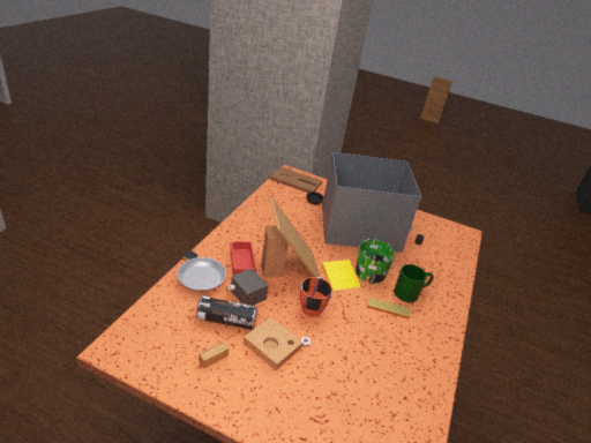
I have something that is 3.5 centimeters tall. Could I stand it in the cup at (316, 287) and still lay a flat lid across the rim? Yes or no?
yes

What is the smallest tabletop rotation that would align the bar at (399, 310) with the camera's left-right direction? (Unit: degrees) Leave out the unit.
14

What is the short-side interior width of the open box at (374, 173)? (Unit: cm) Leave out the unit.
20.0

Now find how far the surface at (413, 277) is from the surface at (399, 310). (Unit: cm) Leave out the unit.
11.5

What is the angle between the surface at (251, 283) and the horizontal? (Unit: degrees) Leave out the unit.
0

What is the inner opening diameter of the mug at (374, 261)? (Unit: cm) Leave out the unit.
9.3

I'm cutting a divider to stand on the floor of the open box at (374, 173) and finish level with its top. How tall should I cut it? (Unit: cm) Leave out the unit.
19.7

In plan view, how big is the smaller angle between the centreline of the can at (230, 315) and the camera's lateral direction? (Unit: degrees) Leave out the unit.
8

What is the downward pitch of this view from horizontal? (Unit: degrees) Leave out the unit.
35

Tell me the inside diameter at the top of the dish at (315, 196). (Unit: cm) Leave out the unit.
5.2

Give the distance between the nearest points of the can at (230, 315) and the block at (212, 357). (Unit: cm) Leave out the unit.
5.4

